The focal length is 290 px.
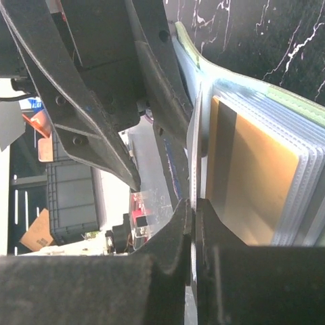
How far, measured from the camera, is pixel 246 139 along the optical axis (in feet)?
0.393

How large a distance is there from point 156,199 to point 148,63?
453 millimetres

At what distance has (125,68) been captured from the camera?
0.207 meters

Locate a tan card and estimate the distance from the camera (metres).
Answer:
(253, 175), 0.122 metres

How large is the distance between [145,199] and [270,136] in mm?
718

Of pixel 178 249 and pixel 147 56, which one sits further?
pixel 147 56

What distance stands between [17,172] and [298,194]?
3.112 metres

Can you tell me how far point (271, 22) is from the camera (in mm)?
158

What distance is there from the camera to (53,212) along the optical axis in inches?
93.76

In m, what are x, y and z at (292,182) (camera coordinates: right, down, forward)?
(0.047, 0.007, 0.102)

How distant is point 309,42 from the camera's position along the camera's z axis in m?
0.132

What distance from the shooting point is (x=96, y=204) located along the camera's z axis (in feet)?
7.968

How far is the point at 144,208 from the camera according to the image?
0.870m

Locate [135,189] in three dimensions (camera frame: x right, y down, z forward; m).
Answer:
(-0.014, 0.015, 0.165)

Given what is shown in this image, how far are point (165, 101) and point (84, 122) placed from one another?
5.2 cm

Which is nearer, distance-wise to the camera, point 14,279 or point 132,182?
point 14,279

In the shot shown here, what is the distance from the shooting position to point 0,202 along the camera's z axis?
8.880 feet

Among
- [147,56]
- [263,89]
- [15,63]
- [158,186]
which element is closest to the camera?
[263,89]
